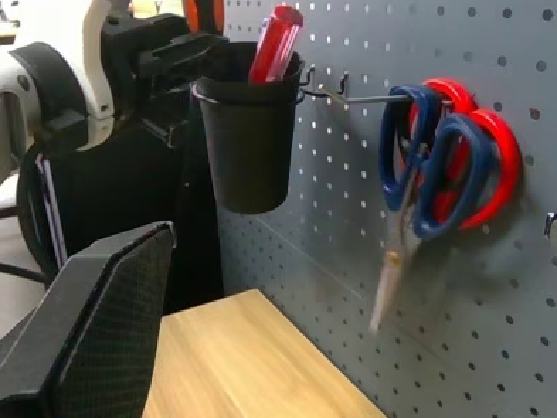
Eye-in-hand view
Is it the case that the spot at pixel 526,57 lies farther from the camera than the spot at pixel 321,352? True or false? false
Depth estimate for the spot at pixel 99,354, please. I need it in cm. Maybe 7.3 centimeters.
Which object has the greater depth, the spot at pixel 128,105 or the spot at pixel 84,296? The spot at pixel 128,105.
